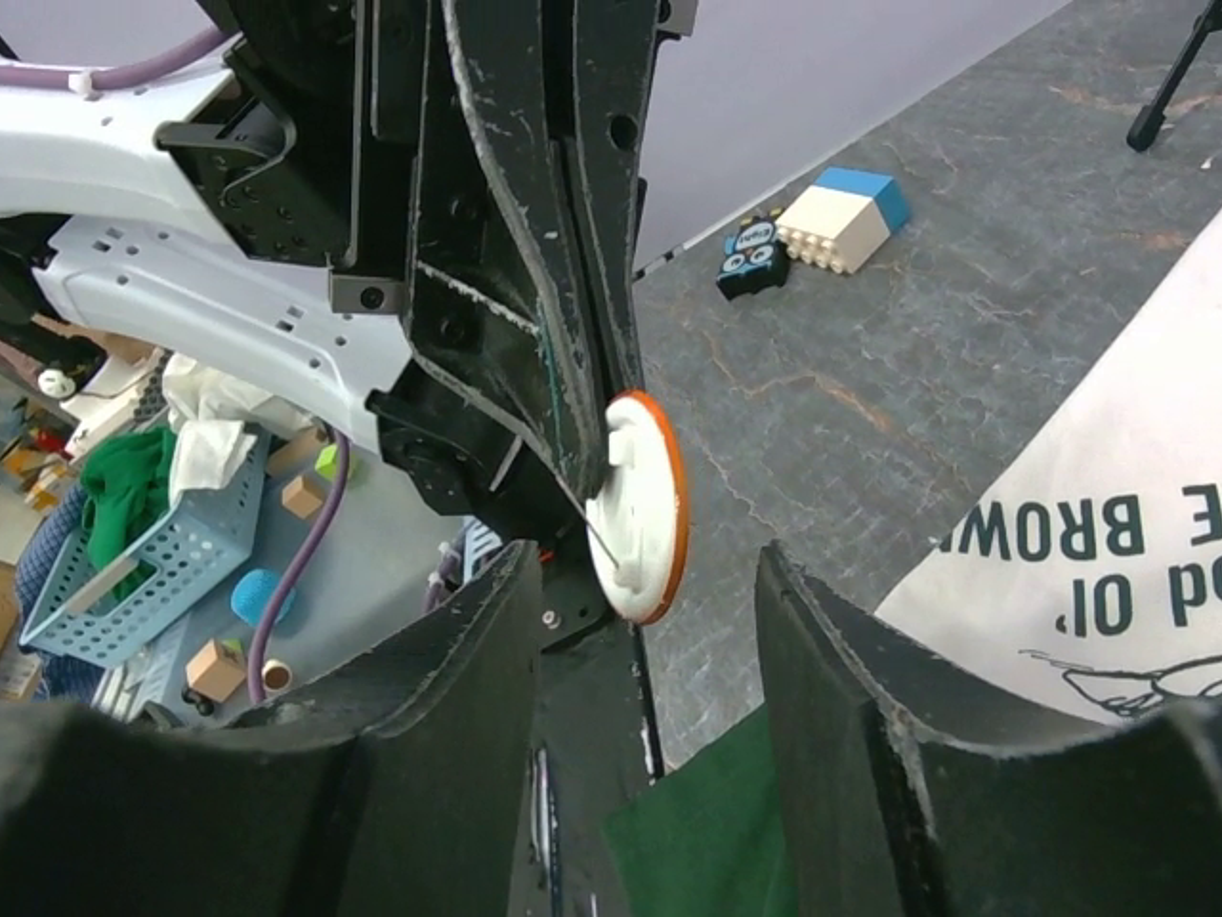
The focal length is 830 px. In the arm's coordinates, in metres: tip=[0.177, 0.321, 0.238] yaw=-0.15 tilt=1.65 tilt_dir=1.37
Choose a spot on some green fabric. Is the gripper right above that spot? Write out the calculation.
Green fabric: pixel (697, 835)
Spot straight below the gripper: (647, 554)
Gap right in the picture ≈ -0.111 m (as if seen from straight overhead; perspective puts the point's pixel right of the landing spot)
Gap up in the picture ≈ 0.043 m (as if seen from straight overhead; perspective puts the point's pixel below the landing spot)
Picture right, in the arm's axes = (cos(yaw), sin(yaw)) = (cos(-0.15), sin(-0.15)) = (0.989, -0.149)
Picture up, in the arm's axes = (-sin(yaw), cos(yaw)) = (0.149, 0.989)
Move = gap right × picture right + gap up × picture up = -0.111 × (0.989, -0.149) + 0.043 × (0.149, 0.989) = (-0.103, 0.059) m
New position = tip + move = (0.177, 0.321) + (-0.103, 0.059) = (0.074, 0.380) m
Length of the move = √((-0.103)² + 0.059²) = 0.119 m
Lined up (within 0.02 m)? 0.119 ≥ 0.02, so no
